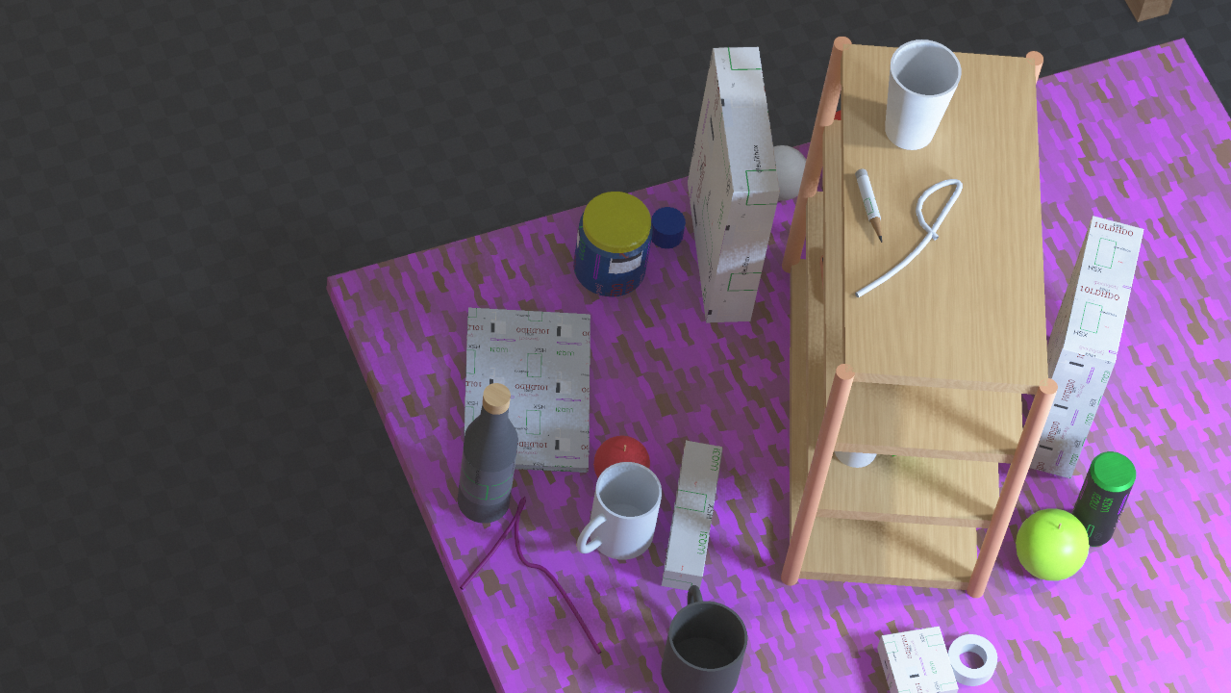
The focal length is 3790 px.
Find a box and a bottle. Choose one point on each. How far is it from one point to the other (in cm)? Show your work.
Box: pixel (733, 184), depth ≈ 427.1 cm
Bottle: pixel (489, 459), depth ≈ 420.3 cm
Difference in the image plane ≈ 41.2 cm
Depth difference = 427.1 - 420.3 = 6.8 cm
Total distance = sqrt(difference in the image plane^2 + depth difference^2) = sqrt(41.2^2 + 6.8^2) = 41.8 cm
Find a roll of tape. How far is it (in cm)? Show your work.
Location: (977, 648)
Edges: (951, 666), (996, 652)
Size in the image = sqrt((996 - 951)^2 + (666 - 652)^2) = 47 px
True size ≈ 5.5 cm
Depth = focal length * true size / size in the image = 3790 * 5.5 / 47 = 443.5 cm
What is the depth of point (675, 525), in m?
4.298
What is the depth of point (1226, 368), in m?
4.529
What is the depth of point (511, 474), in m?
4.258
